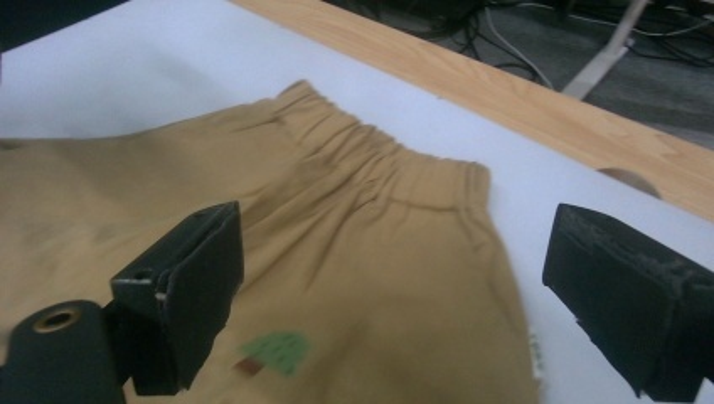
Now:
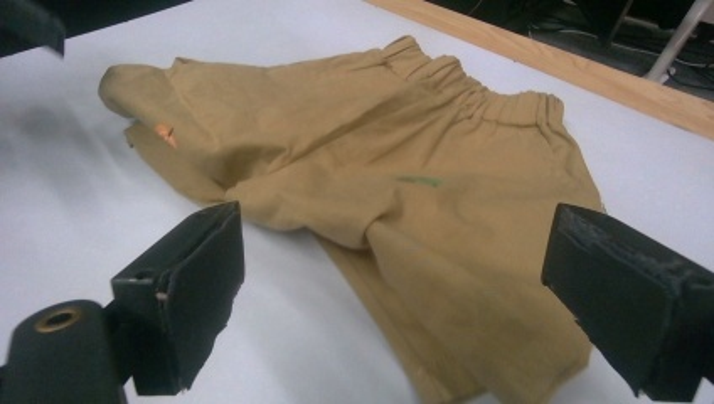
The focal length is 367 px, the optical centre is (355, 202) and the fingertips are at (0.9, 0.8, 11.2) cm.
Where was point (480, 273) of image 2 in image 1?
out of view
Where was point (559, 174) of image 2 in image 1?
[480, 291]
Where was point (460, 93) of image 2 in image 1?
[362, 164]
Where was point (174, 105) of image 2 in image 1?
out of view
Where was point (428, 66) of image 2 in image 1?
[324, 126]
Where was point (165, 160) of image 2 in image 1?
out of view
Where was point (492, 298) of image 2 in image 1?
out of view
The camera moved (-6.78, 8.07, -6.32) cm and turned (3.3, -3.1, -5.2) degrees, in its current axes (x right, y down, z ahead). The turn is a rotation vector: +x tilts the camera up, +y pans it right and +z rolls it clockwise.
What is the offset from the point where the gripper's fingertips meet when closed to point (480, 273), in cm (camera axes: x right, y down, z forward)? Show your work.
In image 1: out of view, so can't triangulate
Depth by eye ≈ 18.8 cm
Right of the camera = (x − centre x) × depth / focal length = (480 − 355) × 18.8 / 367 = 6.4 cm
Down from the camera = (y − centre y) × depth / focal length = (273 − 202) × 18.8 / 367 = 3.6 cm
From the fingertips = (right, down, depth) − fingertips = (6.4, 3.6, 18.8) − (0.9, 0.8, 11.2) = (5.5, 2.8, 7.6) cm
Would the fingertips close on that exact spot? no
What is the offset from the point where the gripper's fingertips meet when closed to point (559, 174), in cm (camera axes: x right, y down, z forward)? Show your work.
In image 1: (480, 291)
Lens distortion: small
Without the rotation = (480, 291) rotated by (-3.3, 3.1, 5.2) degrees = (495, 328)
Disparity in y = 328 − 174 = 154 px
Pixels from centre = 328 − 202 = 126 px
Depth = (focal length × move down − pixels from centre × move ahead) / disparity = (367 × 8.07 − 126 × (-6.32)) / 154 = (2961.69 − (-796.32)) / 154 = 3758.01 / 154 = 24.4 cm
Right of the camera = (x − centre x) × depth / focal length = (559 − 355) × 24.4 / 367 = 13.6 cm
Down from the camera = (y − centre y) × depth / focal length = (174 − 202) × 24.4 / 367 = -1.9 cm
From the fingertips = (right, down, depth) − fingertips = (13.6, -1.9, 24.4) − (0.9, 0.8, 11.2) = (12.7, -2.7, 13.2) cm
Would the fingertips close on that exact spot? no
